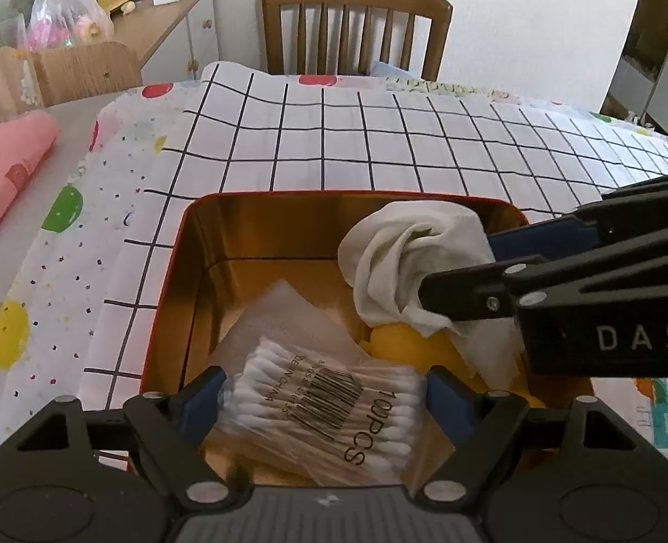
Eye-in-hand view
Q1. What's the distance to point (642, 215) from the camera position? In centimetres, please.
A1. I'd estimate 11.7 cm.

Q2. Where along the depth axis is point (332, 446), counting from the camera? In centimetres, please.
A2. I'd say 12.8 cm.

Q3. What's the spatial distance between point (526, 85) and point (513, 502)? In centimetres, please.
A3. That's roughly 133.3 cm.

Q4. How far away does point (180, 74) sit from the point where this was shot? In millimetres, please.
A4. 609 mm from the camera.

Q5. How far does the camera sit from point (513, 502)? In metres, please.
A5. The camera is 0.052 m from point (513, 502).

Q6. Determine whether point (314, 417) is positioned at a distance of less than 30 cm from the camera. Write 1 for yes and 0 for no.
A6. 1

